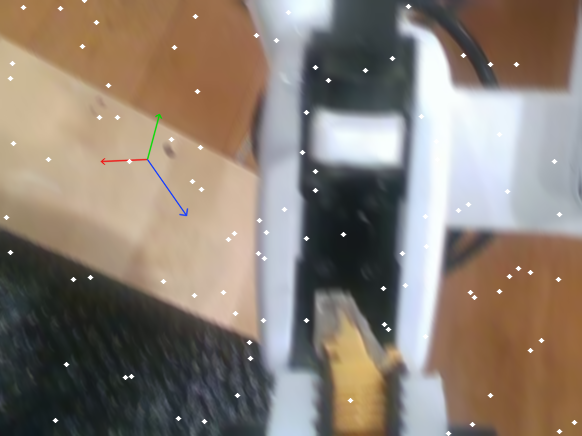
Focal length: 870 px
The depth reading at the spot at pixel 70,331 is 52 cm.
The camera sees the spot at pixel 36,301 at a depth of 51 cm.
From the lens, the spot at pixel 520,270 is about 205 cm away.
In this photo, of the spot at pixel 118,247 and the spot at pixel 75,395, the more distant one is the spot at pixel 118,247.
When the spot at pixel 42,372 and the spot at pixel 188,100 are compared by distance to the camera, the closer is the spot at pixel 42,372.
